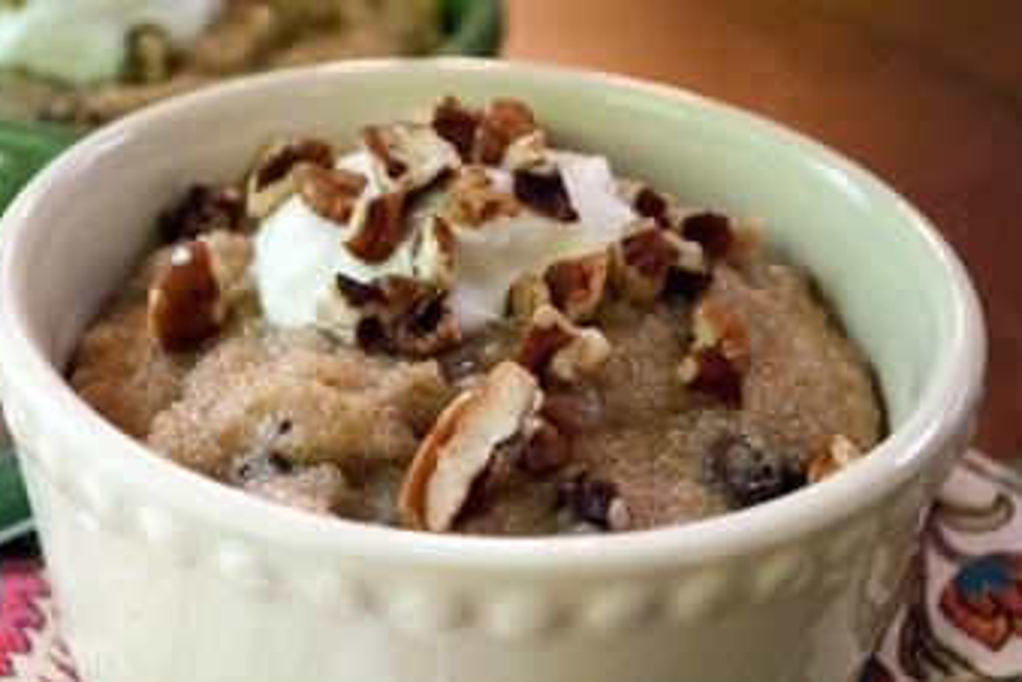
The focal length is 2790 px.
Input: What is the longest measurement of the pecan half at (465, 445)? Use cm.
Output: Approx. 2.0 centimeters
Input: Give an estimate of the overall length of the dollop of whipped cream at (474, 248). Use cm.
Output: Approx. 4.4 centimeters
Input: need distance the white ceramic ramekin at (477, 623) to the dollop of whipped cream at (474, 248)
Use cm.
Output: Approx. 5.6 centimeters
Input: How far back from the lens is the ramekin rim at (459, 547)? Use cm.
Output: Approx. 27.4 centimeters
